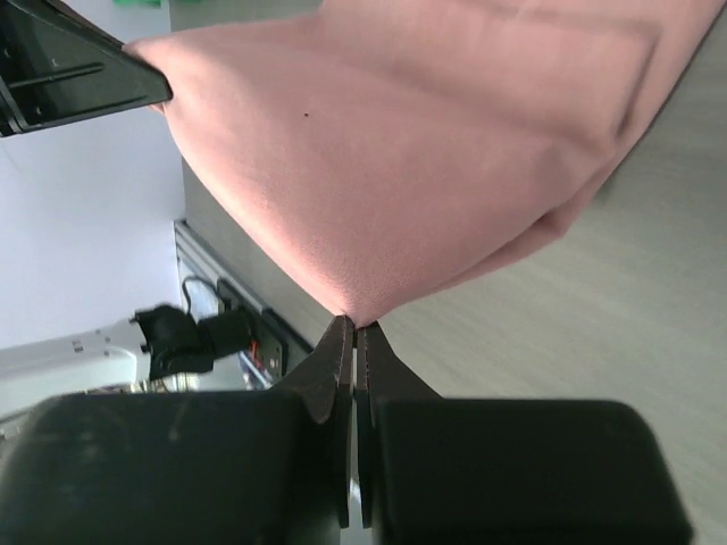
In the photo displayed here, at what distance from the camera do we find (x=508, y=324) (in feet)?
0.94

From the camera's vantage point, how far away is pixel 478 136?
0.22 metres

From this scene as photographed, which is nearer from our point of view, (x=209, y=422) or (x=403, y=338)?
(x=209, y=422)

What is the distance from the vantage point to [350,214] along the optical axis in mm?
177

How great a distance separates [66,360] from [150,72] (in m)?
0.35

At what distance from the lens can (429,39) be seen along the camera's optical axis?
26.9 cm

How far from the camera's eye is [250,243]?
57.6 centimetres

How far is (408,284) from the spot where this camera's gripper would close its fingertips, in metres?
0.02

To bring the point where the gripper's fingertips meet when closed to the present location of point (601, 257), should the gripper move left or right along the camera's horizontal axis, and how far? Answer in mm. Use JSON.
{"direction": "right", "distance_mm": 127}

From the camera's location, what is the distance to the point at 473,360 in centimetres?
31.9

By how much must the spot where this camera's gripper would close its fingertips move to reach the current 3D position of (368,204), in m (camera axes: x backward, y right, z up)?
(-0.032, 0.004, 0.045)

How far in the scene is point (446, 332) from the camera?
33.2cm

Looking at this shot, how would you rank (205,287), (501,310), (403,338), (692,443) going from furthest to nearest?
(205,287) > (403,338) > (501,310) > (692,443)

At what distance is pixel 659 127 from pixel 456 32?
0.12 meters

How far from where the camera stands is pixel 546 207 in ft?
0.67

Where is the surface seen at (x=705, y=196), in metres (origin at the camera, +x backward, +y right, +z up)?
(-0.191, 0.148, 0.033)

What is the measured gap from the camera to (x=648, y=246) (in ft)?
0.70

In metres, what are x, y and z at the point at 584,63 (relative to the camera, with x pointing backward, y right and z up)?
(-0.210, 0.104, 0.099)

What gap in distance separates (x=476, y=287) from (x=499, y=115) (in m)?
0.11

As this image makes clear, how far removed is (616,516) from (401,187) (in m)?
0.17

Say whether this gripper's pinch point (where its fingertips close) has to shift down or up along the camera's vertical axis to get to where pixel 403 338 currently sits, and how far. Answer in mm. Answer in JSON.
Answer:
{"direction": "down", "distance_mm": 38}

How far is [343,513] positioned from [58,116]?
28.3cm

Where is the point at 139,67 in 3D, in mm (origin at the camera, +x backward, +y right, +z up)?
(-246, -126, 114)

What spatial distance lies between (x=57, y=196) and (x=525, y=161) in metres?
0.73

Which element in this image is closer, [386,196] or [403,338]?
[386,196]

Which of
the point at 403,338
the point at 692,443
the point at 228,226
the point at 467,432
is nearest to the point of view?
the point at 467,432

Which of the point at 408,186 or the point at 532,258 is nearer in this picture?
the point at 408,186
